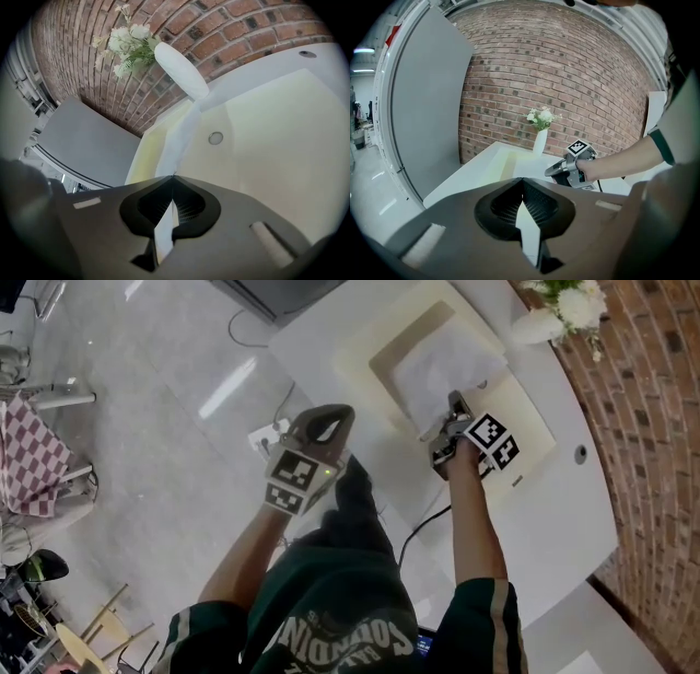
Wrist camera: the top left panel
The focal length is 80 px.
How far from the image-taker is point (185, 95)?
1.215ft

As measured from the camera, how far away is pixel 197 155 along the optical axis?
0.17 meters

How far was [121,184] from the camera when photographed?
56.7cm

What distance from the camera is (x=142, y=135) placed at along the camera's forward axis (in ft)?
2.93

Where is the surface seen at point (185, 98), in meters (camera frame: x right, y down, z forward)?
(0.053, -0.188, 0.370)

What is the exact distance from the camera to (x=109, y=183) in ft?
1.65

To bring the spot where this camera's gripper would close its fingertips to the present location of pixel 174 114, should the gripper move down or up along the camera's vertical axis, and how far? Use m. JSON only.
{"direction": "up", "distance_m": 0.119}

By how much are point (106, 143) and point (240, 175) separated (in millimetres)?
808

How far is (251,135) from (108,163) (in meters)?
0.81

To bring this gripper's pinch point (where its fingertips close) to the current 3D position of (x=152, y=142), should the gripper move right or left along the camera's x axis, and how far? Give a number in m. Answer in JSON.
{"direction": "left", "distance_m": 0.074}

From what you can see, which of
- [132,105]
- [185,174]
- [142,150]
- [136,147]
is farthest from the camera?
[136,147]

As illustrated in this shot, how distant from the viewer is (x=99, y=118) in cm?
55.8

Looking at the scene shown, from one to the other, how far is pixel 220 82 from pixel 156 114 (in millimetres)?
417

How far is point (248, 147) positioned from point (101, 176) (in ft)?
2.70

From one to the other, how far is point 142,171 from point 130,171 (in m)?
0.05

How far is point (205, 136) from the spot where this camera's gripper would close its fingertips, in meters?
0.11

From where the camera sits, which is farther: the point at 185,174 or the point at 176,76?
the point at 176,76

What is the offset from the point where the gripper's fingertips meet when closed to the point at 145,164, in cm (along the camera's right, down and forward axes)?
(-8.8, 3.6, 15.2)

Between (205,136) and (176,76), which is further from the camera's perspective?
(176,76)

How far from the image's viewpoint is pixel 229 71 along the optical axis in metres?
0.22

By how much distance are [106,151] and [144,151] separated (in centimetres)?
52.4

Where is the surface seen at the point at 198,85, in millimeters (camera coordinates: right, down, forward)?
(71, -156, 219)

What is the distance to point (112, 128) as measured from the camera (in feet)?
2.06

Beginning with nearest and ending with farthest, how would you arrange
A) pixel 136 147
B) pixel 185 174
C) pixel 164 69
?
pixel 185 174, pixel 164 69, pixel 136 147

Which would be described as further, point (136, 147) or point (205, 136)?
point (136, 147)

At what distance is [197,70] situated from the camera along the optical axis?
201 mm

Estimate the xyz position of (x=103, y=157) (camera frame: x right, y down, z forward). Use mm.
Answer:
(-566, 160, 525)
